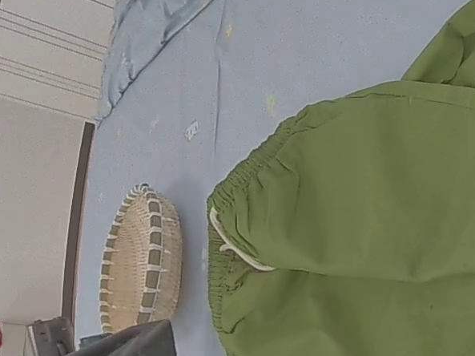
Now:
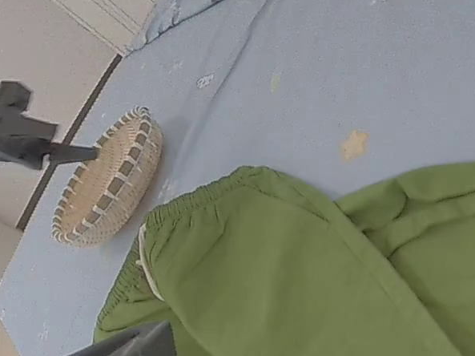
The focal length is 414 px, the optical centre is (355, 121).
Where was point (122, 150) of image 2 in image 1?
[141, 237]
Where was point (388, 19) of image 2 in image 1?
[363, 6]
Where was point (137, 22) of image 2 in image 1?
[94, 86]
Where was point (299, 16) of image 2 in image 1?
[263, 30]
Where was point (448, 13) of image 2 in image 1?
out of view
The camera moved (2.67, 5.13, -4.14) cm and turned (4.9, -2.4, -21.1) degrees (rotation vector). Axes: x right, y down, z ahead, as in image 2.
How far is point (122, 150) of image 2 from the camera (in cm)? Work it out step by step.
Match in image 1: (141, 237)
Lens distortion: too large to triangulate
Depth ≈ 76.3 cm
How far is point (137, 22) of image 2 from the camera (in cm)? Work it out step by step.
Match in image 1: (94, 86)
Lens distortion: too large to triangulate
Depth ≈ 209.3 cm
